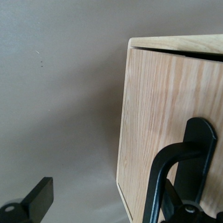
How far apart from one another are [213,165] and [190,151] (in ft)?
0.065

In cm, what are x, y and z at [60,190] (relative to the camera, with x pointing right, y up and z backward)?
(-11.6, -18.0, -41.0)

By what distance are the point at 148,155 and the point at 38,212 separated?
0.569 feet

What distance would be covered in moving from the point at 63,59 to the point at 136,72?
0.128 metres

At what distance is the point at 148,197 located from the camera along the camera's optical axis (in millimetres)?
144

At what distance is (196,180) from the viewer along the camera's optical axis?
5.65 inches

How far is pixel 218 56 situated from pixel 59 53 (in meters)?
0.247

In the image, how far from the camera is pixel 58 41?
303mm

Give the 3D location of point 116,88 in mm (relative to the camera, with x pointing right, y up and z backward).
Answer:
(9, 45, -358)

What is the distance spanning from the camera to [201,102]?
147mm

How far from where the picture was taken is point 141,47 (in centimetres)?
29.1

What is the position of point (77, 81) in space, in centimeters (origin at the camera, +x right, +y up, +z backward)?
(-6.2, 5.5, -33.4)

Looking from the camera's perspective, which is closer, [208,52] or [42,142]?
[208,52]

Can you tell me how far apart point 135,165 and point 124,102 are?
0.123 m

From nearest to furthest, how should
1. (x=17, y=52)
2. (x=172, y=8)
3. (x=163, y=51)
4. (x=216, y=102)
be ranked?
1. (x=216, y=102)
2. (x=163, y=51)
3. (x=17, y=52)
4. (x=172, y=8)

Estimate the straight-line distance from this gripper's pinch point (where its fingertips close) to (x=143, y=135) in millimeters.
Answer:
125

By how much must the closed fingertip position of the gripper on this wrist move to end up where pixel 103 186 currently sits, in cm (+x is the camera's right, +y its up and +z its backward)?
(-1.4, -13.0, -27.8)

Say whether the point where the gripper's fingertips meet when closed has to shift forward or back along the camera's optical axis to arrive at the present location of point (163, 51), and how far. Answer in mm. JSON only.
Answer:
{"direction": "forward", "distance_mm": 68}

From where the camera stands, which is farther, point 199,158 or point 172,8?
point 172,8

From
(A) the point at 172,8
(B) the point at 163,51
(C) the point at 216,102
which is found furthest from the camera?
(A) the point at 172,8

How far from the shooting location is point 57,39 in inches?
11.86

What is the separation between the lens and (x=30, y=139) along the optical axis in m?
0.350

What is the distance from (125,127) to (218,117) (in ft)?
0.773

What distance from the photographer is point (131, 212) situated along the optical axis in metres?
0.338

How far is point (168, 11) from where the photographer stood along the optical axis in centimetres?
33.1

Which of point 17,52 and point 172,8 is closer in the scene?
point 17,52

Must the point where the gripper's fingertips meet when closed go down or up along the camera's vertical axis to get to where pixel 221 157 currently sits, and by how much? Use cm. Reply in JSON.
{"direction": "up", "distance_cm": 2.1}
